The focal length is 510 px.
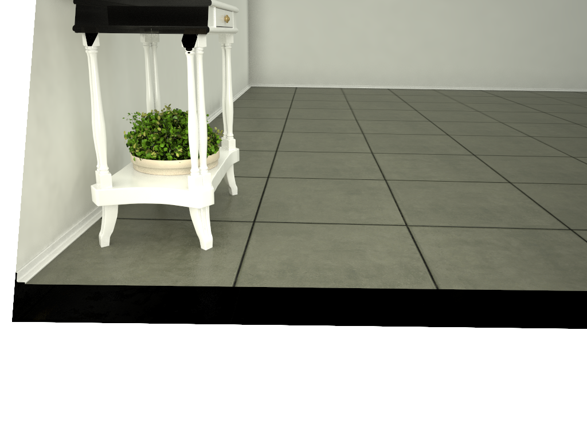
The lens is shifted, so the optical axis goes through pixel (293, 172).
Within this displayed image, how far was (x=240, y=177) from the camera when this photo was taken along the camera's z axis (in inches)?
100

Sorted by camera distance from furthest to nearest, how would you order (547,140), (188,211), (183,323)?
(547,140) → (188,211) → (183,323)

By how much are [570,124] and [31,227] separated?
13.3 feet

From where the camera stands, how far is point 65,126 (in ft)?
5.69

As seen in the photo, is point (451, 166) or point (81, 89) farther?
point (451, 166)

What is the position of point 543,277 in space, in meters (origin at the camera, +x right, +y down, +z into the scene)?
(0.76, 0.32, 1.53)

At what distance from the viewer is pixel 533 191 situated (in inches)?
93.6

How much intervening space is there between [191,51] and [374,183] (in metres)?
1.25

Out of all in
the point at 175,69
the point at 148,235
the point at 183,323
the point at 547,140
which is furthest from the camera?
the point at 547,140

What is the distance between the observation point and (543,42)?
6460mm

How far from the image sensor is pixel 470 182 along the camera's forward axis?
2.50 metres

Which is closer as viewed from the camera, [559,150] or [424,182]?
[424,182]

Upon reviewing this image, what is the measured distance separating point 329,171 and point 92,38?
1436mm

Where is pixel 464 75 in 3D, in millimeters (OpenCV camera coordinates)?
(2228, -1259, 6612)

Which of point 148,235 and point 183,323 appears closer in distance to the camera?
point 183,323

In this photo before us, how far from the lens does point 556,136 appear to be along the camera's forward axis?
145 inches

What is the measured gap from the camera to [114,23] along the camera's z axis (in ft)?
5.40

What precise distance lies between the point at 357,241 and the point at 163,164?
0.73 m

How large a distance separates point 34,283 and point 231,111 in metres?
1.02

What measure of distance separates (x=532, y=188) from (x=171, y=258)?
173 centimetres

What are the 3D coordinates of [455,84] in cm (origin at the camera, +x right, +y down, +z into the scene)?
(213, -115, 664)

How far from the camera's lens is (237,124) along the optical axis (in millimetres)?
4001

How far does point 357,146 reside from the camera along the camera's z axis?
3.25 metres
